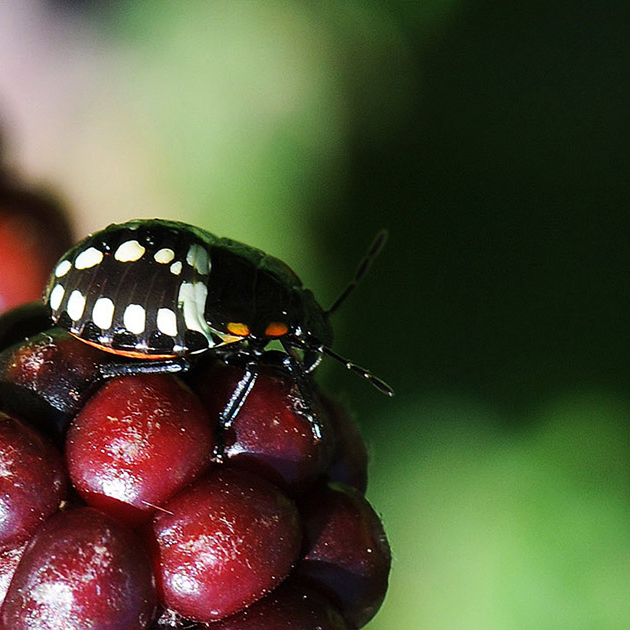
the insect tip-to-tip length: 1.0 centimeters.
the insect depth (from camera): 3.5 centimeters.
